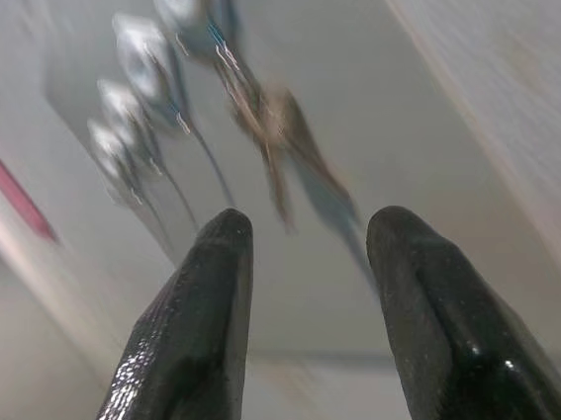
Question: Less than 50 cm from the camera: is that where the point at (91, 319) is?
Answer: No

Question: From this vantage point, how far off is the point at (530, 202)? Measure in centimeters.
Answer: The camera is 11.2 cm from the point at (530, 202).

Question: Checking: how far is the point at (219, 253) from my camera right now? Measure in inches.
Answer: Approximately 2.9 in.

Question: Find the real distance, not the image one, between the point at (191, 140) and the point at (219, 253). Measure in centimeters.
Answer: My estimate is 15.1 cm.

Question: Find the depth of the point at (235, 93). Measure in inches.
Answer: Estimated at 6.4 in.

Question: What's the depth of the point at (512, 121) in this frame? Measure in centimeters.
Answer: I'd estimate 10.5 cm.

